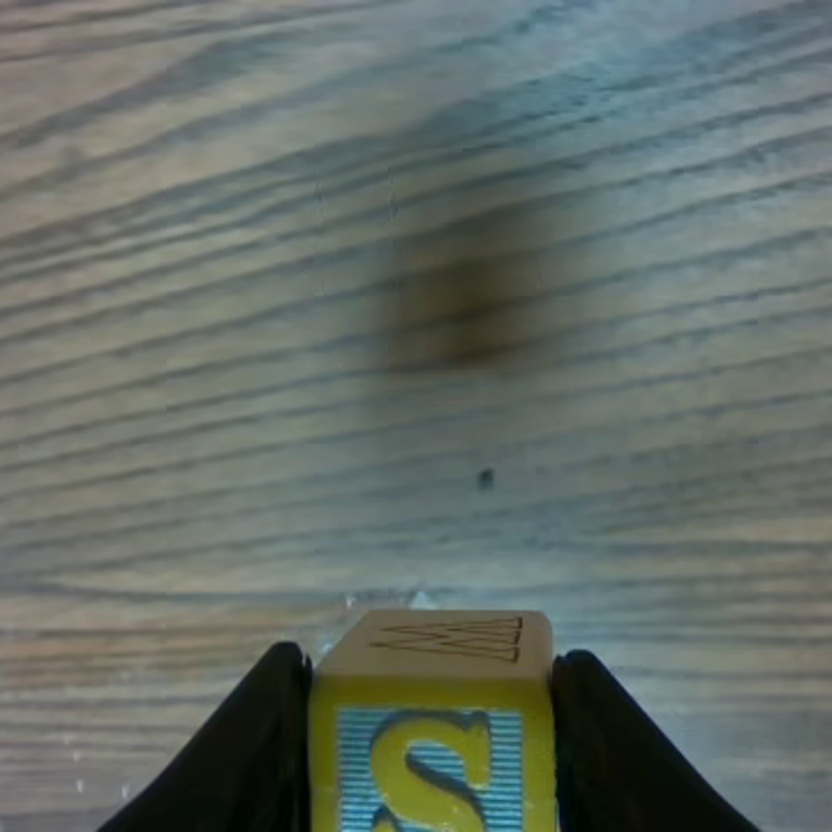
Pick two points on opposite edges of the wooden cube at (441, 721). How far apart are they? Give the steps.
Physical size ≈ 2.5 cm
Edges: (310, 721), (551, 721)
Size in the image = 551 − 310 = 241 px
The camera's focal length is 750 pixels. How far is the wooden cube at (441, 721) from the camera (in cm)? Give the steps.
Depth = focal length × physical size / size in the image = 750 × 2.5 / 241 = 7.8 cm
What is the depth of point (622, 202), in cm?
16.3
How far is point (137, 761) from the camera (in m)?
0.209
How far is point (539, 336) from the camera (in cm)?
17.2
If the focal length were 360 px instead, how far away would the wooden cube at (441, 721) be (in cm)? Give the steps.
Depth = focal length × physical size / size in the image = 360 × 2.5 / 241 = 3.7 cm
